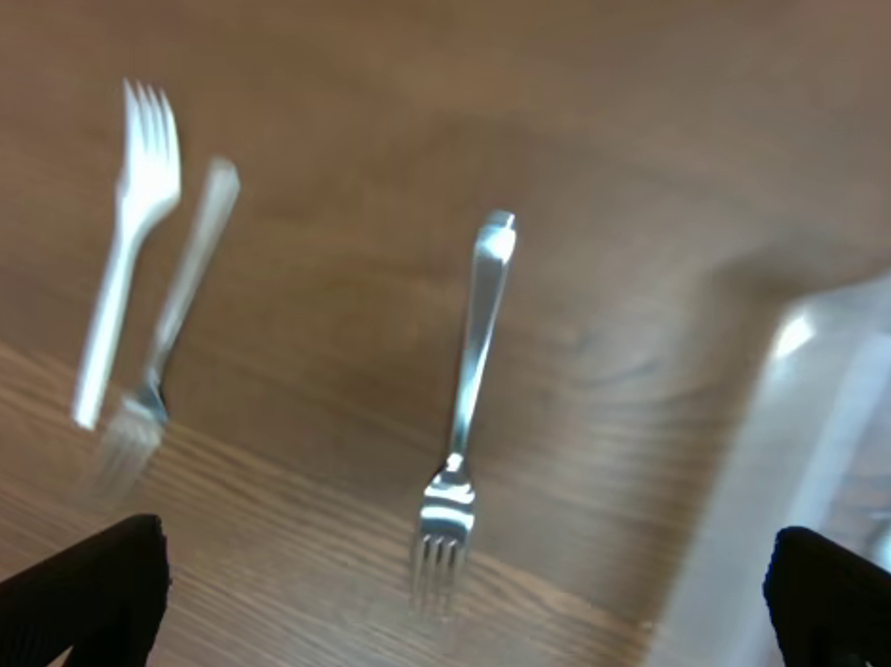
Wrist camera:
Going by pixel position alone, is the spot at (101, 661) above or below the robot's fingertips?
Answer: below
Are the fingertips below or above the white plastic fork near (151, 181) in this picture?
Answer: below
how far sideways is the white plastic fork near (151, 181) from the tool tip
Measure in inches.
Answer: 6.4 inches left
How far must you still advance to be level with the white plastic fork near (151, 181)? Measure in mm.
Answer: about 242 millimetres
